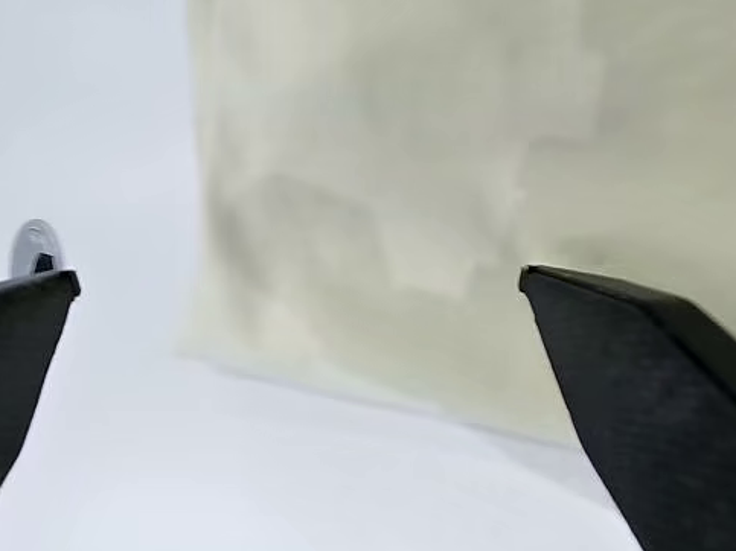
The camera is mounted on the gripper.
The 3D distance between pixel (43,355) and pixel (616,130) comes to 13 cm.
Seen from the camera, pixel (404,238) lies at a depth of 14 cm.
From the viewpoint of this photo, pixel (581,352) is 8 cm away.
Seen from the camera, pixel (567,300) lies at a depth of 8 cm.
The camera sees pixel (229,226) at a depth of 19 cm.
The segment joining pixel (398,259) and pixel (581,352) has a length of 7 cm.
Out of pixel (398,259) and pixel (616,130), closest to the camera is pixel (616,130).
